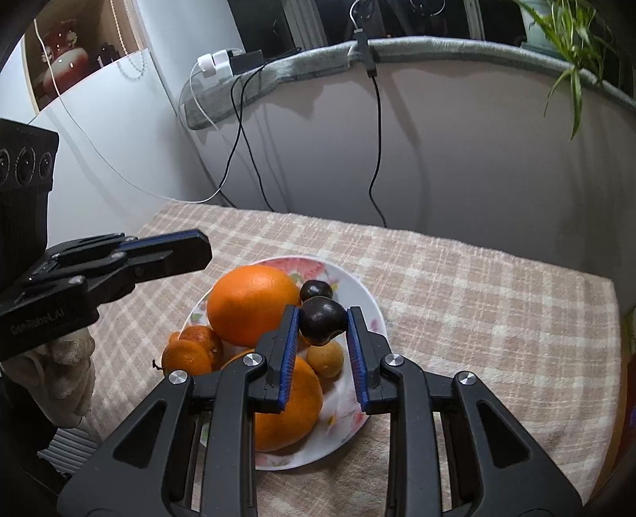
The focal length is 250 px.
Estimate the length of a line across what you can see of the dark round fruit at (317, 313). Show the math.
Real size ≈ 2.3 cm
Edge pixels: (308, 299), (334, 337)
Size in the image = sqrt((334 - 308)^2 + (337 - 299)^2) = 46 px
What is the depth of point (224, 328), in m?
0.17
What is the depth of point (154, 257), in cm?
9.0
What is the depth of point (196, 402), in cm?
6.1
